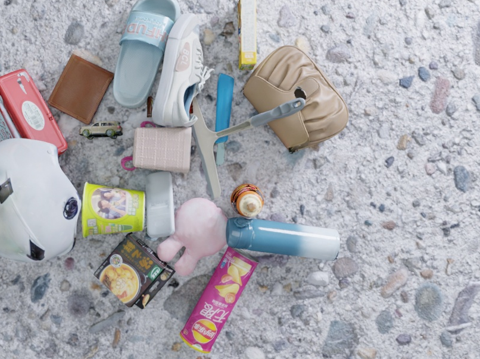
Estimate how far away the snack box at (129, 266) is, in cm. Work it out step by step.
Edges: (110, 252), (157, 293)
Real size across the view ≈ 12.8 cm
Apparent size = √((157 − 110)² + (293 − 252)²) = 62 px
Focal length ≈ 550 px
Distance = focal length × real size / apparent size = 550 × 12.8 / 62 = 113.5 cm
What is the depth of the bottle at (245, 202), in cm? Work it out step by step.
Edges: (247, 183), (247, 217)
Real size across the view ≈ 6.6 cm
Apparent size = 217 − 183 = 34 px
Distance = focal length × real size / apparent size = 550 × 6.6 / 34 = 106.8 cm
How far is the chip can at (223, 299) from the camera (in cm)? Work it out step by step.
Edges: (243, 254), (192, 348)
Real size across the view ≈ 21.5 cm
Apparent size = √((243 − 192)² + (348 − 254)²) = 107 px
Distance = focal length × real size / apparent size = 550 × 21.5 / 107 = 110.5 cm
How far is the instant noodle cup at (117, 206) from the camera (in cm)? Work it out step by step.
Edges: (81, 210), (145, 210)
Real size across the view ≈ 13.0 cm
Apparent size = 145 − 81 = 64 px
Distance = focal length × real size / apparent size = 550 × 13.0 / 64 = 111.7 cm
